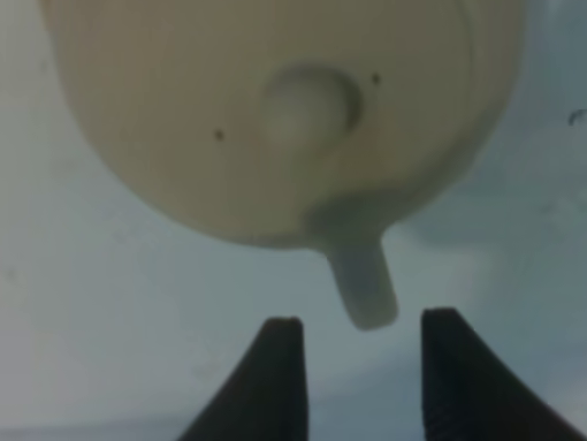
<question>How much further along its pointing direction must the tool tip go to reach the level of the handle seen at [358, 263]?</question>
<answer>For the fingertips to be even with the handle seen at [358, 263], the arm must advance 1 in.</answer>
